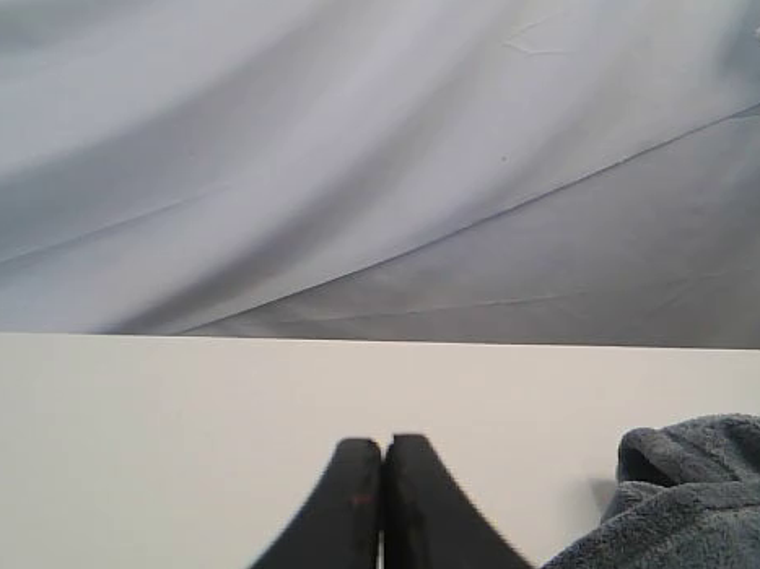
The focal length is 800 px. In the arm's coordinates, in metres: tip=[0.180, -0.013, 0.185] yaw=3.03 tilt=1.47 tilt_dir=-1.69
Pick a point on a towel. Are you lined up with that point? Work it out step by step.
Towel: at (755, 545)
Going straight down, the gripper lands: below the image
Gap right in the image ≈ 0.106 m
Gap up in the image ≈ 0.079 m
Image right, in the arm's axes = (cos(yaw), sin(yaw)) = (cos(3.03), sin(3.03)) = (-0.994, 0.111)
Image up, in the arm's axes = (-sin(yaw), cos(yaw)) = (-0.111, -0.994)
Move = gap right × image right + gap up × image up = 0.106 × (-0.994, 0.111) + 0.079 × (-0.111, -0.994) = (-0.114, -0.067) m
Target = tip + move = (0.180, -0.013) + (-0.114, -0.067) = (0.066, -0.080) m
Length of the move = √((-0.114)² + (-0.067)²) = 0.132 m
Lined up (within 0.02 m)? 0.132 ≥ 0.02, so no
